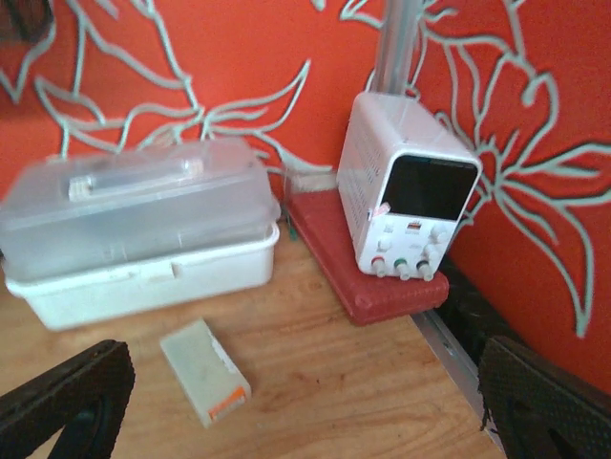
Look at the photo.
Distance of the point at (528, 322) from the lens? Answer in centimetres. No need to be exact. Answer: 38 centimetres
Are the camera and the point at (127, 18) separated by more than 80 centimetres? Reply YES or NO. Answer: NO
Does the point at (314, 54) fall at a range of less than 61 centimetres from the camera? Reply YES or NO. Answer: YES
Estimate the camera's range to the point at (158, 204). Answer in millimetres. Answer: 351 millimetres
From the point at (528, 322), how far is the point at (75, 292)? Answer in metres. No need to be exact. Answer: 0.46 metres
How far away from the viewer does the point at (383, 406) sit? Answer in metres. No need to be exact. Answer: 0.33 metres
